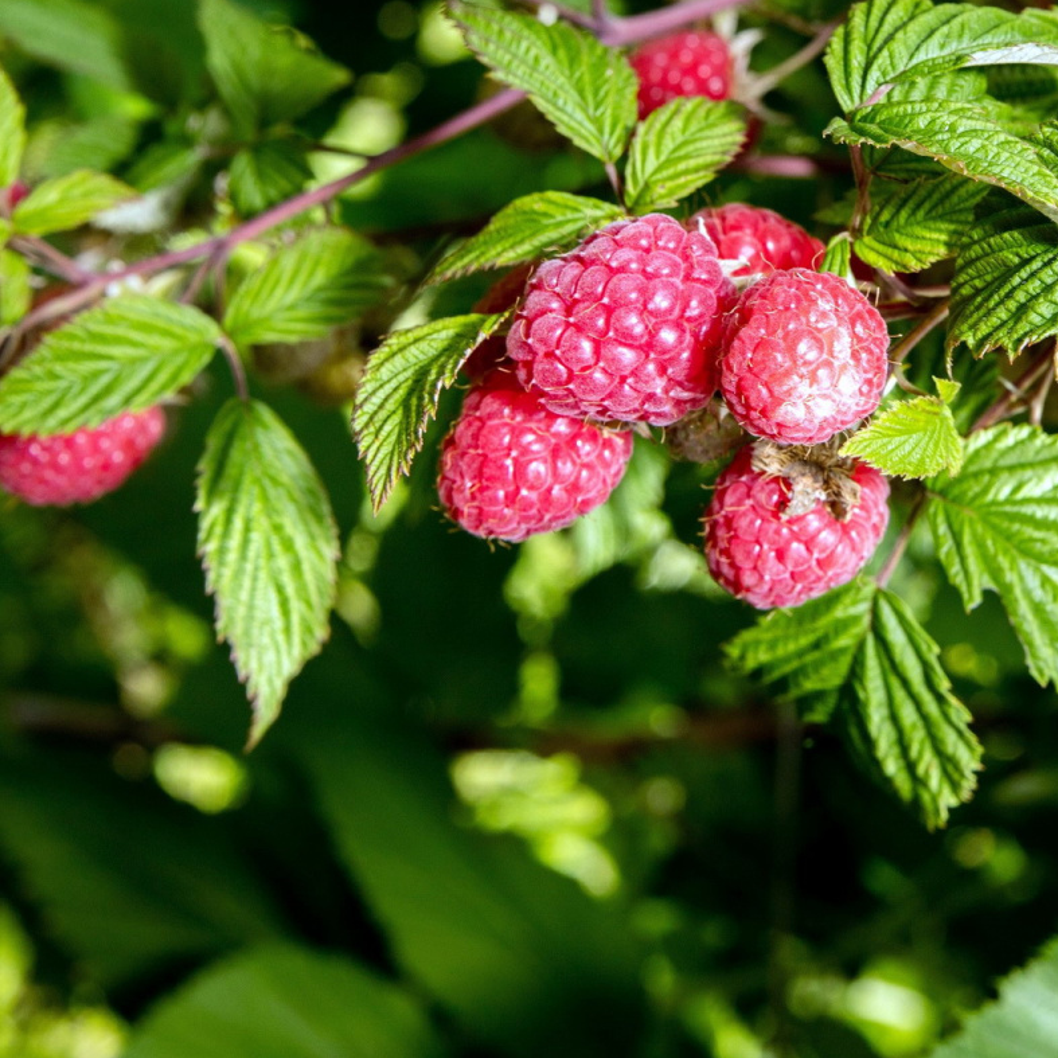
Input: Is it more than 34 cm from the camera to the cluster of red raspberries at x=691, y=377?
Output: No.
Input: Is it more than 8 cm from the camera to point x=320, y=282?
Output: Yes.
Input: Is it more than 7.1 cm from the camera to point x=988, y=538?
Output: Yes.
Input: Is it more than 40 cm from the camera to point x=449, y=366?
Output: No.
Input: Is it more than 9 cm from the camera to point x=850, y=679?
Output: Yes.
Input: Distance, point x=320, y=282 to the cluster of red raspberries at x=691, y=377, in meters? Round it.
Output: Approximately 0.05 m.
